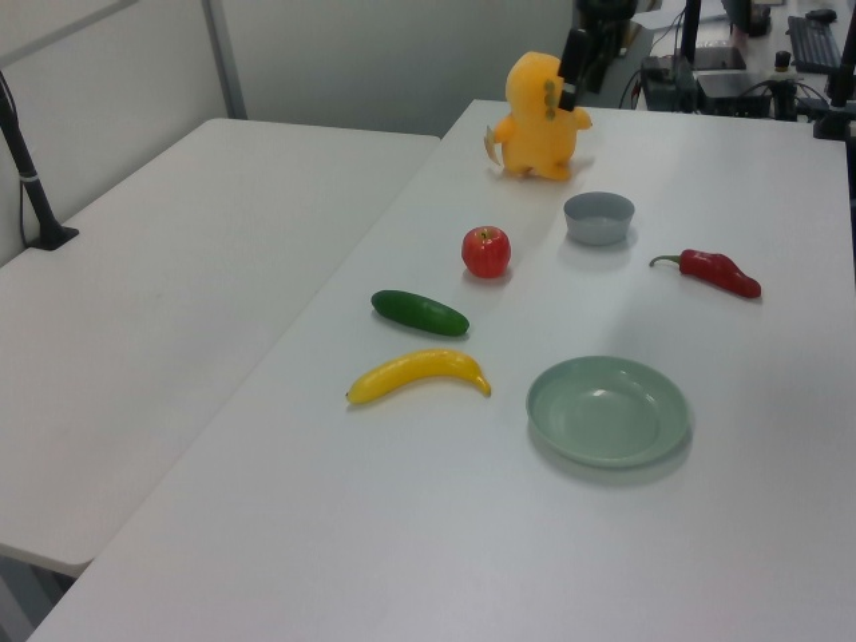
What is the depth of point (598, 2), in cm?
98.1
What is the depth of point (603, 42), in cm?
101.5
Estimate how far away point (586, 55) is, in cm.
102.9
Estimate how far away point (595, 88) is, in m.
1.115
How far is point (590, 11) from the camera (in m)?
0.991
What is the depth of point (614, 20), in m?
0.990
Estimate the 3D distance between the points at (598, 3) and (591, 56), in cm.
6.4
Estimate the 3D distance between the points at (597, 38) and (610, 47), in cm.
5.1
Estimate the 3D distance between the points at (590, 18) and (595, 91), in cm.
13.9
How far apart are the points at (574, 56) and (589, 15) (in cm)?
5.4
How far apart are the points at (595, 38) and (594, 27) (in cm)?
1.4
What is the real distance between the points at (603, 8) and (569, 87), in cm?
10.2
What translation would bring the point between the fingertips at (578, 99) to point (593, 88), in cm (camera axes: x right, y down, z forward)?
2.5, -2.2, 2.9
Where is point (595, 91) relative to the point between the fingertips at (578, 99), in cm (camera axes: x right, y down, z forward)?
2.9, -1.9, 2.8
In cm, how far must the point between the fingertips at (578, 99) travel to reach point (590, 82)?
4.6
